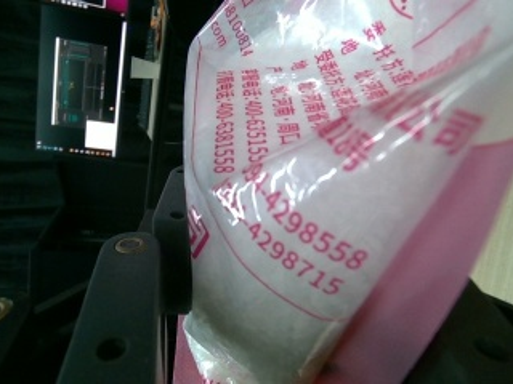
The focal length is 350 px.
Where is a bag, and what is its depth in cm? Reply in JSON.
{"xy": [339, 184], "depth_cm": 6.5}
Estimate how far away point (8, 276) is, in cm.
217.2
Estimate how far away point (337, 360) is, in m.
0.070
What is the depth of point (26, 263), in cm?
216.7
